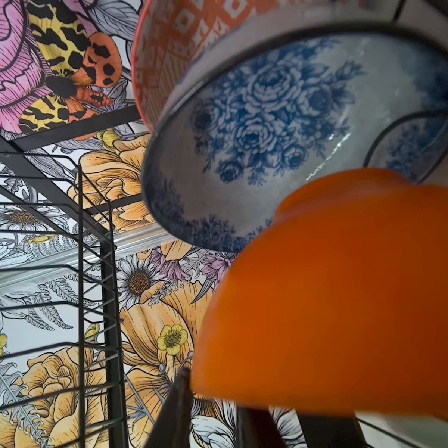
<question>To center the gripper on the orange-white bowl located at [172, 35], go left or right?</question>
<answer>left</answer>
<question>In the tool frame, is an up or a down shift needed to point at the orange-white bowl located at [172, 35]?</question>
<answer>up</answer>
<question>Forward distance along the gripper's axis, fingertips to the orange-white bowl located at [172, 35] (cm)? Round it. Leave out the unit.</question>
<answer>7</answer>
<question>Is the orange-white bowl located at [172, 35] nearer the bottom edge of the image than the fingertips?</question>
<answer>no</answer>
